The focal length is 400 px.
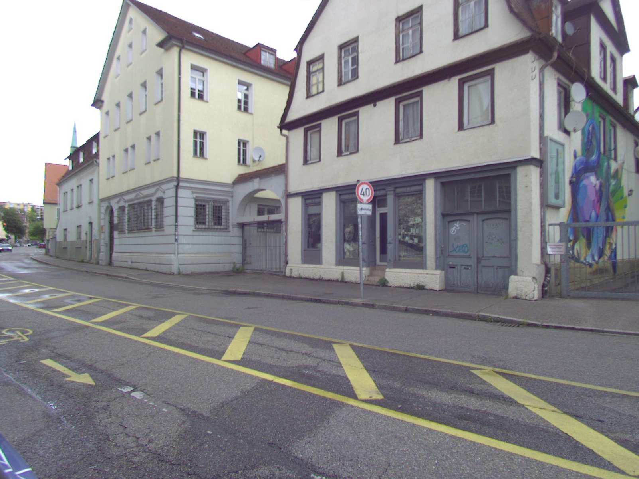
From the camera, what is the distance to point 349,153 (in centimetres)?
1534

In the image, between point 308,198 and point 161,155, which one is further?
point 161,155

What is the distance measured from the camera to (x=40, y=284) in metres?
15.2

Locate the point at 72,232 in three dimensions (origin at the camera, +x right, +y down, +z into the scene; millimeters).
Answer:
(-21062, -611, 33255)

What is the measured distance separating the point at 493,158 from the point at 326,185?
6.52 metres

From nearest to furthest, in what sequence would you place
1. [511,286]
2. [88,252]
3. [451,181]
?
[511,286] → [451,181] → [88,252]

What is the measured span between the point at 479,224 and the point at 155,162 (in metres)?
15.7

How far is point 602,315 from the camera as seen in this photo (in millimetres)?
8493

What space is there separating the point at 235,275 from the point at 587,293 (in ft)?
45.5

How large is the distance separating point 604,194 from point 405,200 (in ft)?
25.7

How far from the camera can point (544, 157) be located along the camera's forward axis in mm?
10978

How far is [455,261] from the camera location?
12383mm

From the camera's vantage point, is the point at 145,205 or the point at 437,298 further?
the point at 145,205

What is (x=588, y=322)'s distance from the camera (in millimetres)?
8031

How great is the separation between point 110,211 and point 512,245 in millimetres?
24666

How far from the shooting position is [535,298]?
10338 mm

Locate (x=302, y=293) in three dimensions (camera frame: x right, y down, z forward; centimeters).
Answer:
(-52, 162, 1236)

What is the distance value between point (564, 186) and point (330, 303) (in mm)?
7609

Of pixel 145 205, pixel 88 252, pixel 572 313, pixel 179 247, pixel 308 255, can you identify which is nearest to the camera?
pixel 572 313

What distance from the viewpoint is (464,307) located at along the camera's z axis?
954 cm

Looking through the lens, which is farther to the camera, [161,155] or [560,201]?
[161,155]

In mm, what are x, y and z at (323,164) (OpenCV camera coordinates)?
(152, -2940, 16067)

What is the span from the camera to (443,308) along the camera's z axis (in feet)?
30.7
